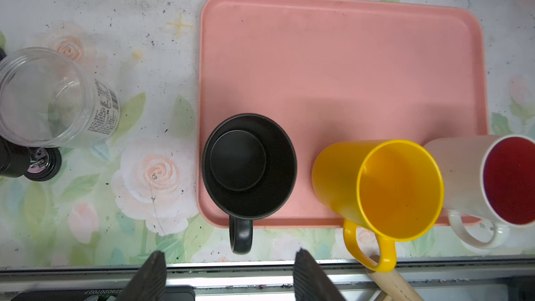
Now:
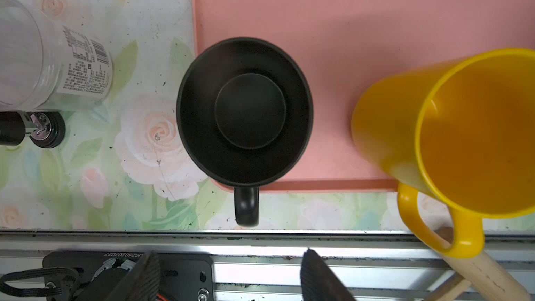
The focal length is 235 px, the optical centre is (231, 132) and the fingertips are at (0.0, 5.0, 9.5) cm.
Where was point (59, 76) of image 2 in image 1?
[88, 120]
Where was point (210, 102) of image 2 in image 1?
[208, 150]
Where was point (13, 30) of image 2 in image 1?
[50, 77]
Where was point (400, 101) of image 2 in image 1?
[346, 162]
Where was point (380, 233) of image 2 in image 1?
[330, 262]
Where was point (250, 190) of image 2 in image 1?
[246, 223]
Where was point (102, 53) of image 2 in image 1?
[115, 100]
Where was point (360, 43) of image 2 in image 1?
[317, 117]
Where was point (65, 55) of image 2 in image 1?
[95, 103]
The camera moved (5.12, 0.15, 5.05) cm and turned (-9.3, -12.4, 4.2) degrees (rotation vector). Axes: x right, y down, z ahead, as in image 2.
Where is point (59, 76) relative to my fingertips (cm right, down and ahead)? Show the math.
In image 1: (88, 120)
Lens distortion: small
Corrected for the turn = (88, 120) rotated by (9.3, 12.4, -4.2) degrees = (147, 92)
Parallax in x = 147 - 59 = 88 px
Pixels from centre = 147 - 231 = -84 px
Depth = (focal length * move right - pixels from centre * move ahead) / parallax = (235 * 5.12 - (-84) * 5.05) / 88 = (1203.2 - (-424.2)) / 88 = 1627.4 / 88 = 18.5 cm
Right of the camera ≈ -13.6 cm
Down from the camera ≈ -4.1 cm
Offset = (right, down, depth) - fingertips = (-13.6, -4.1, 18.5) - (0.0, 5.0, 9.5) = (-13.6, -9.1, 9.0) cm
Between the fingers? no
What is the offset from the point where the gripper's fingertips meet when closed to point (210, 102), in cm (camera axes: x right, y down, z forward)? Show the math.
In image 1: (208, 150)
Lens distortion: small
Corrected for the turn = (208, 150) rotated by (9.3, 12.4, -4.2) degrees = (259, 111)
Parallax in x = 259 - 210 = 49 px
Pixels from centre = 259 - 231 = 28 px
Depth = (focal length * move right - pixels from centre * move ahead) / parallax = (235 * 5.12 - 28 * 5.05) / 49 = (1203.2 - 141.4) / 49 = 1061.8 / 49 = 21.7 cm
Right of the camera ≈ -1.9 cm
Down from the camera ≈ -2.6 cm
Offset = (right, down, depth) - fingertips = (-1.9, -2.6, 21.7) - (0.0, 5.0, 9.5) = (-1.9, -7.6, 12.2) cm
Between the fingers? no
